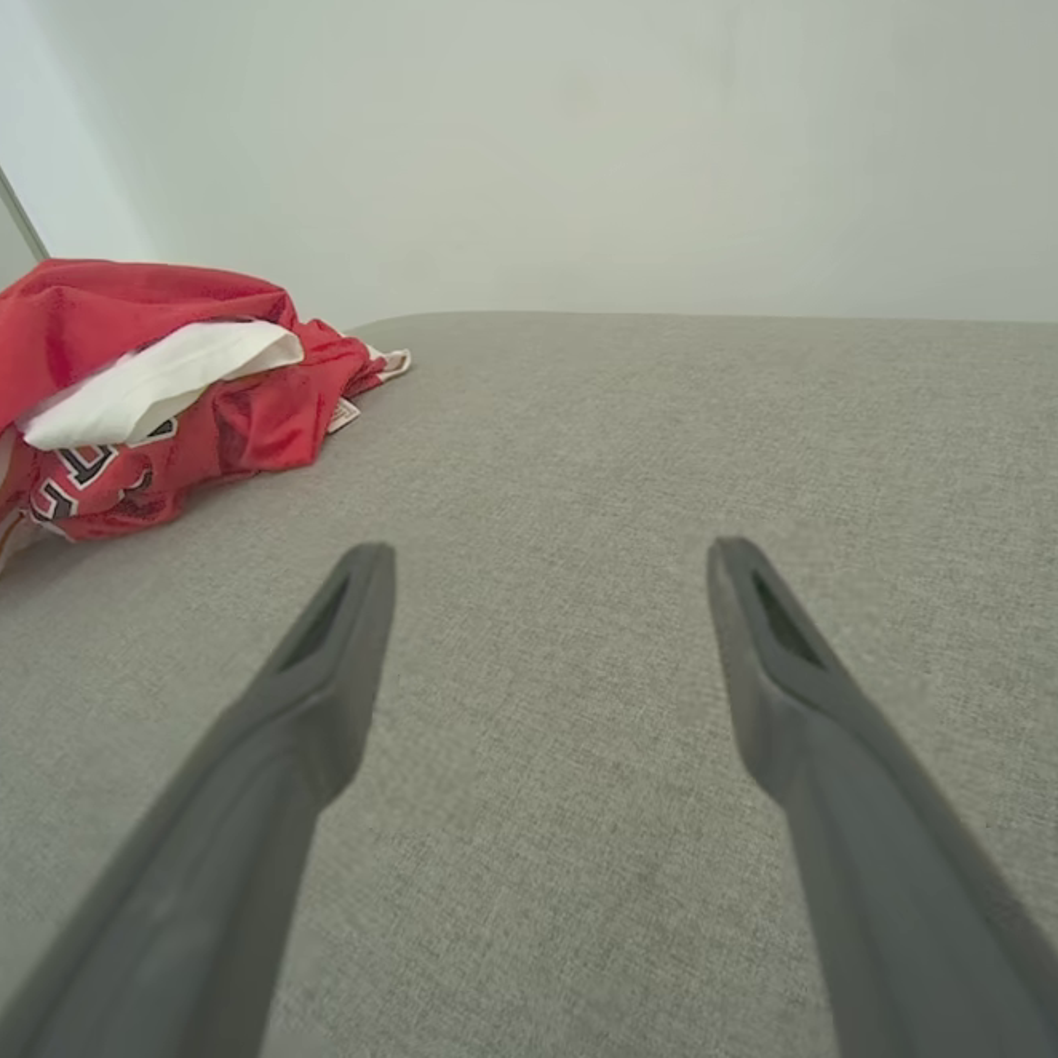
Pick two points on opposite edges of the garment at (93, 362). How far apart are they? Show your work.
Physical size ≈ 13.3 cm
Edges: (53, 261), (156, 521)
Apparent size = √((156 - 53)² + (521 - 261)²) = 280 px
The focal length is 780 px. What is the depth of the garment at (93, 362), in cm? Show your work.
Depth = focal length × physical size / apparent size = 780 × 13.3 / 280 = 37.0 cm
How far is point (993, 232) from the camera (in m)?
0.502
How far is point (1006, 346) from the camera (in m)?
0.345
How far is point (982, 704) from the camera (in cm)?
19.6
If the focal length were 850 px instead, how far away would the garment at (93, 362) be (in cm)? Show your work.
Depth = focal length × physical size / apparent size = 850 × 13.3 / 280 = 40.4 cm
